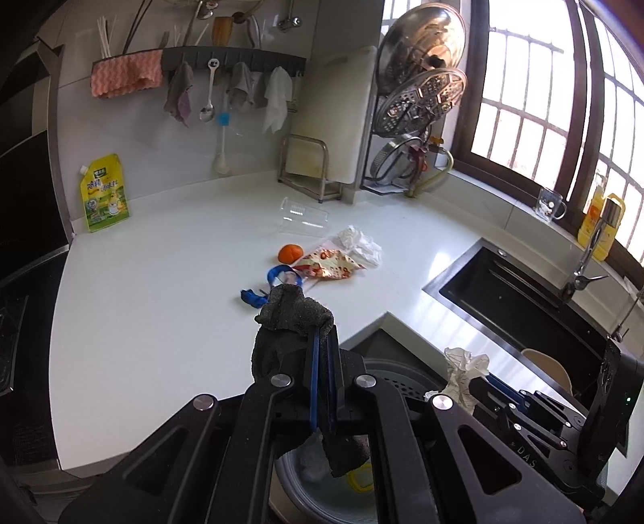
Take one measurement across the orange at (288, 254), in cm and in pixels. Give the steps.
Actual span ~ 4.4 cm
Edges: (279, 262), (300, 245)
Span in pixels = sqrt((300 - 279)**2 + (262 - 245)**2) = 27 px
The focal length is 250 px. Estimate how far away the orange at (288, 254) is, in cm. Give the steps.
Depth = focal length * actual span / span in pixels = 250 * 4.4 / 27 = 40.7 cm
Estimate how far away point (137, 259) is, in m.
0.364
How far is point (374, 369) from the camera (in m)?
0.355
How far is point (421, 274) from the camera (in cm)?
44.1
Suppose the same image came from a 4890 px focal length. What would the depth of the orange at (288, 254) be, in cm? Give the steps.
Depth = focal length * actual span / span in pixels = 4890 * 4.4 / 27 = 796.9 cm
